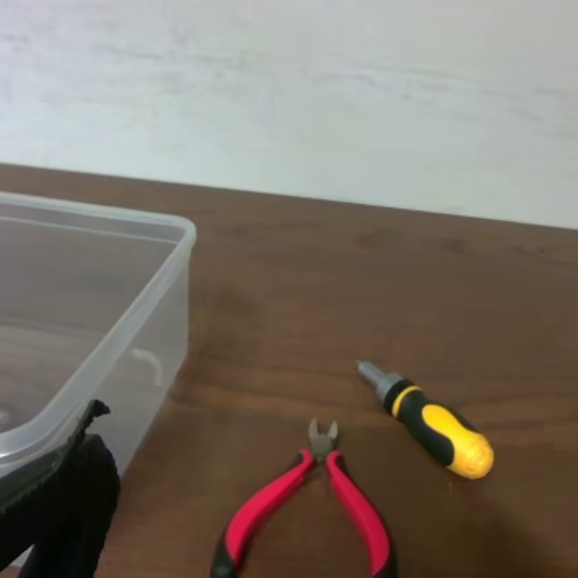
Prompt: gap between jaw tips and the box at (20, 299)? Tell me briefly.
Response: Around 337 millimeters, I'd say.

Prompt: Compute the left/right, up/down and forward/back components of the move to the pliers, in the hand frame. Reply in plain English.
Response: 50 millimeters left, 142 millimeters down and 128 millimeters forward to reach the pliers.

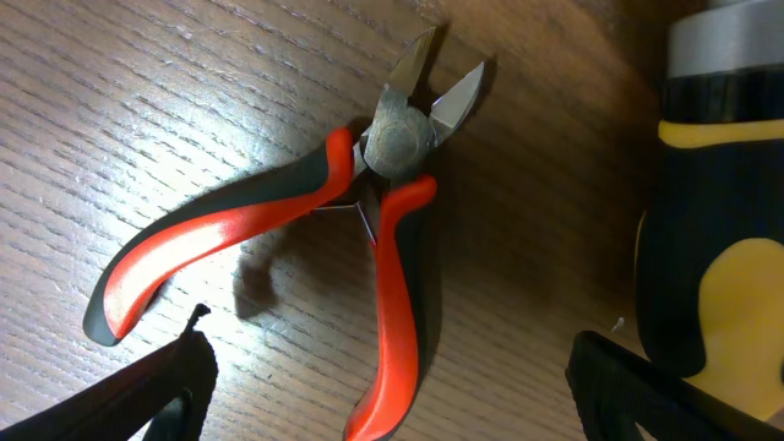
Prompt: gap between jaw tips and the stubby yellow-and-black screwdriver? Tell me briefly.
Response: Around 67 millimeters, I'd say.

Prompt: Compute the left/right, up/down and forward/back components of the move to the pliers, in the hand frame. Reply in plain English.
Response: 27 millimeters left, 39 millimeters up and 6 millimeters forward to reach the pliers.

